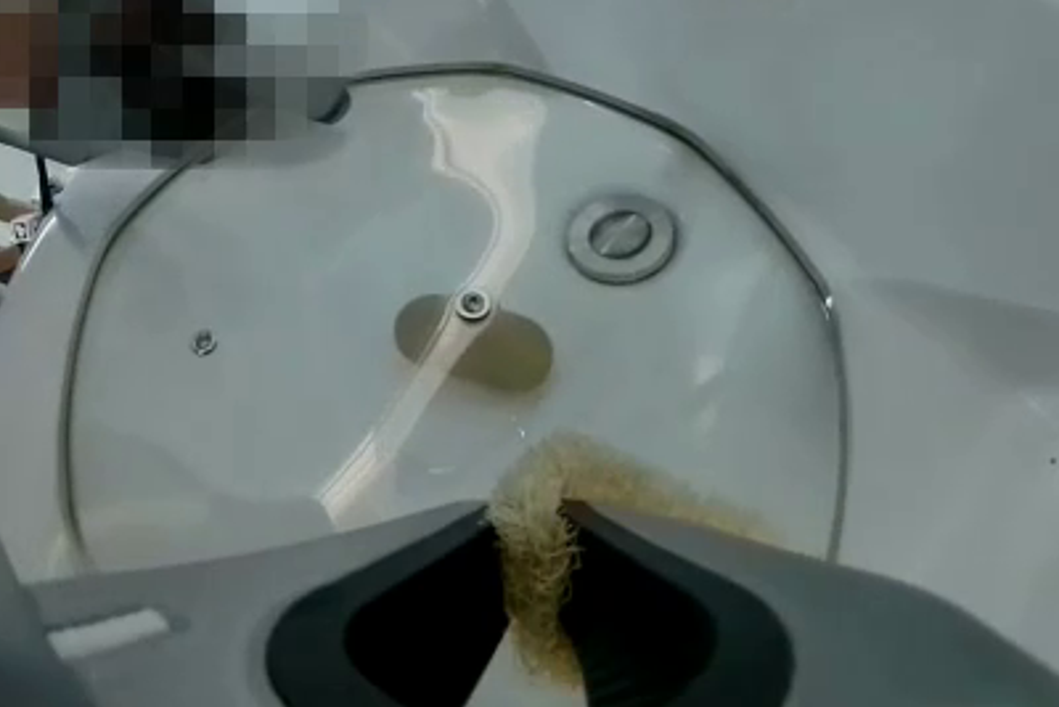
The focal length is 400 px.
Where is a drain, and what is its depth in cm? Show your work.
Pixel: (618, 236)
Edge pixels: (567, 239), (676, 239)
Size in pixels = 676 - 567 = 109 px
Real size ~ 6.1 cm
Distance from the camera = focal length * real size / size in pixels = 400 * 6.1 / 109 = 22.4 cm
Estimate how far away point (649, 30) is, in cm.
19.6
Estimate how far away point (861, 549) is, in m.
0.110
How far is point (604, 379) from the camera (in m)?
0.182
